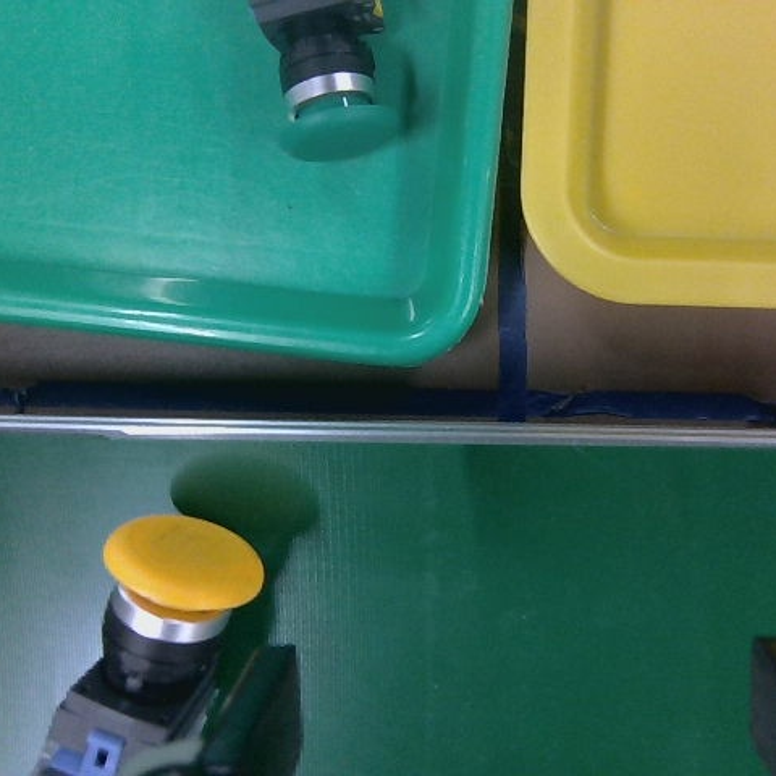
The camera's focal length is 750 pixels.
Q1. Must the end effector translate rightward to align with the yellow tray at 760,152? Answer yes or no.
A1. yes

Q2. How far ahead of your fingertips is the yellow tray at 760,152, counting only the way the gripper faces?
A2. 10.9 cm

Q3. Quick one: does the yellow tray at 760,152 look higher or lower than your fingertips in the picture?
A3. higher

